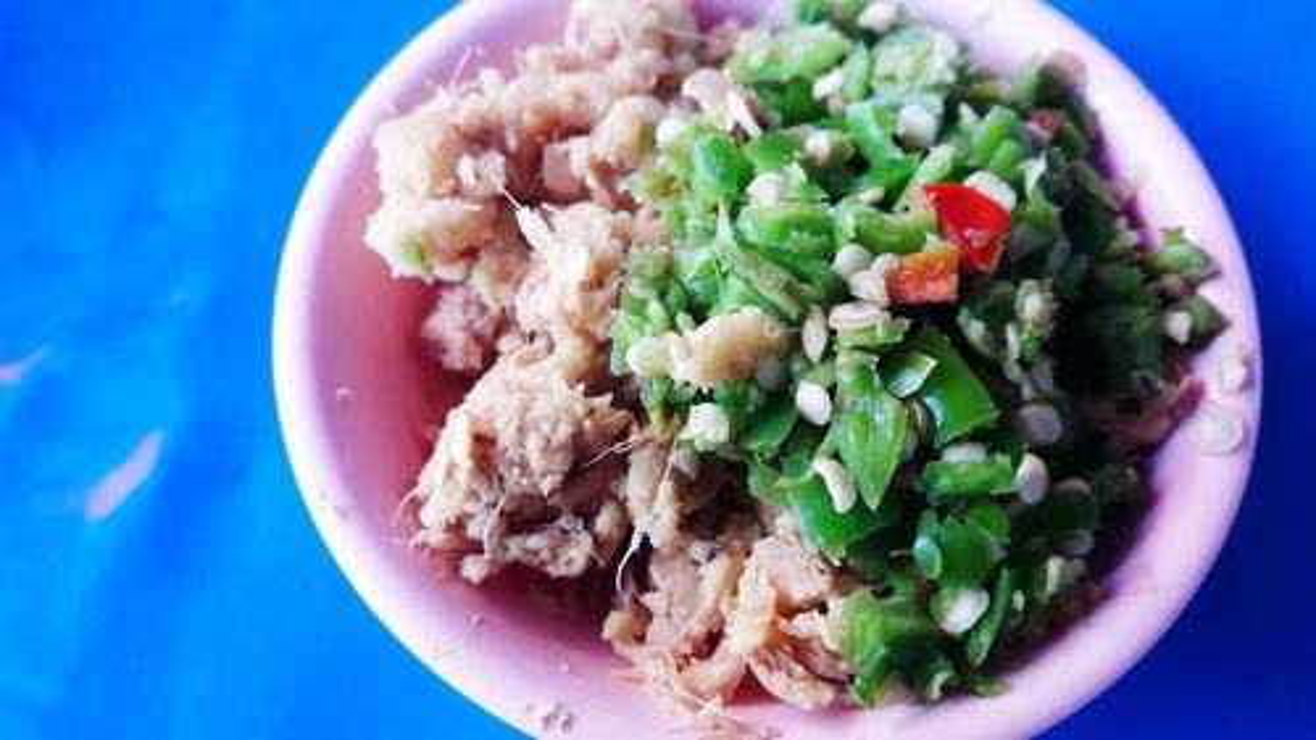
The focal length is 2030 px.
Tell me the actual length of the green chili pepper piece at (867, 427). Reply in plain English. 0.012 m end to end.
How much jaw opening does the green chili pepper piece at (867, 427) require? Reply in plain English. Something like 0.005 m.
